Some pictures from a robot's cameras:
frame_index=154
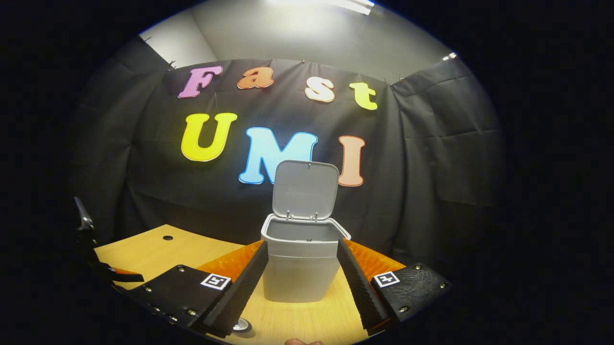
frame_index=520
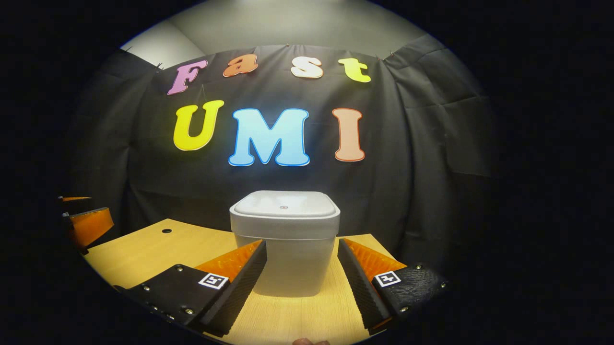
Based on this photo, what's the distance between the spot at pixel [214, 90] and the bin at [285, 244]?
~85.9 centimetres

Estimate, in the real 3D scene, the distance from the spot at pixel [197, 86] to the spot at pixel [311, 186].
Somewhere around 90.5 centimetres.

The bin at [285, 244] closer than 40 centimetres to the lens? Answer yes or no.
Yes

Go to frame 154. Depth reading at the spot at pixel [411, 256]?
Around 63.1 centimetres.

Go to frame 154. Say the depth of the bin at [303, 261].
It's 26.6 centimetres away.

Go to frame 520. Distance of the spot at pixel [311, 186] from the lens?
67.4 centimetres or so.

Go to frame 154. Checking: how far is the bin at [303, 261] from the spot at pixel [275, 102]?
It's about 79.4 centimetres.

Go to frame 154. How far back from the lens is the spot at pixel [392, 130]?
About 84.9 centimetres from the camera.

